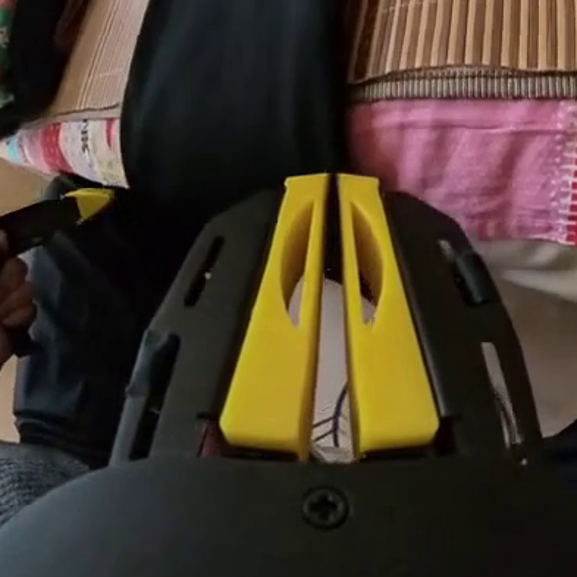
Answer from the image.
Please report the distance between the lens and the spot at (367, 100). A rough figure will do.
approximately 17 centimetres
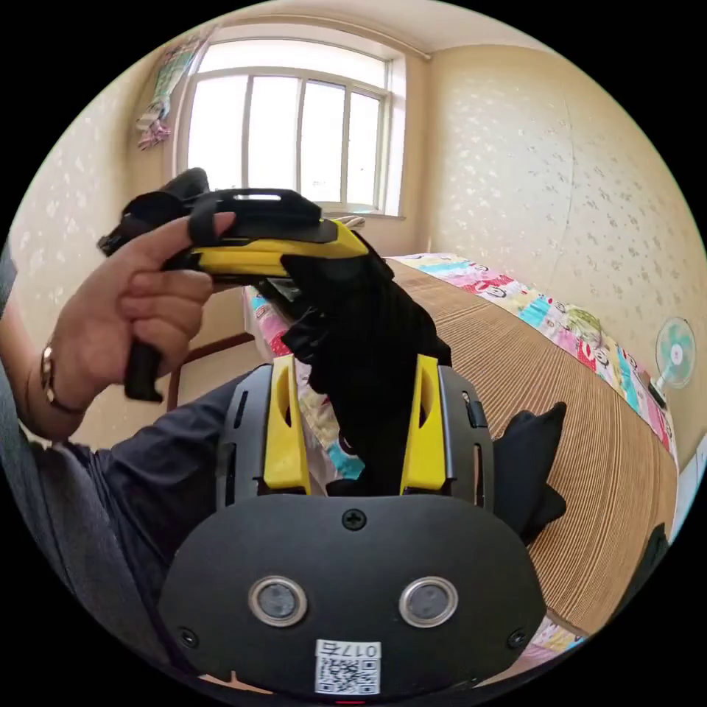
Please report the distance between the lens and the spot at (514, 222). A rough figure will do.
approximately 95 centimetres
